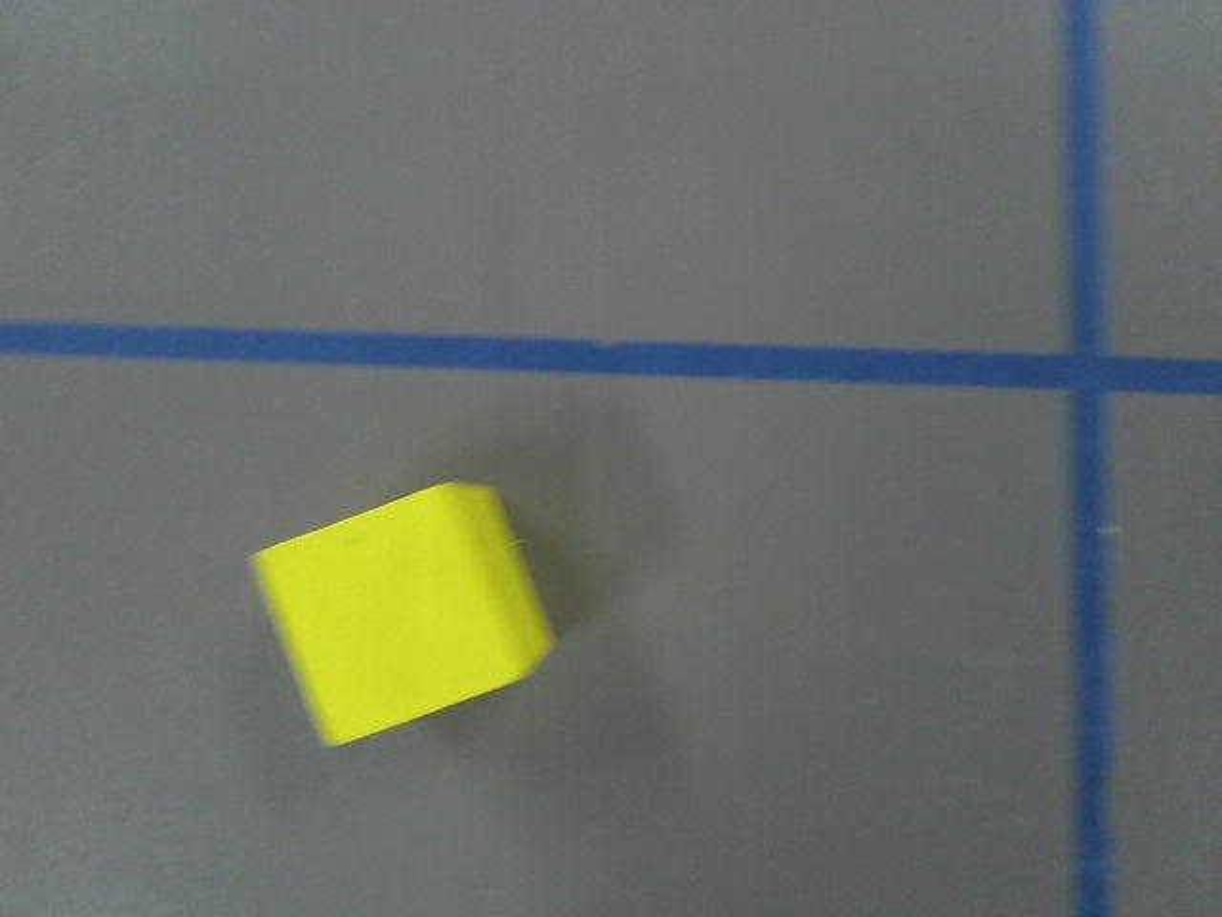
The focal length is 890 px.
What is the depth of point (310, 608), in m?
0.209
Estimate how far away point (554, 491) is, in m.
0.257
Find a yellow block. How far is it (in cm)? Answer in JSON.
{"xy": [405, 602], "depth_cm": 20.8}
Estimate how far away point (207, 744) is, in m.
0.261
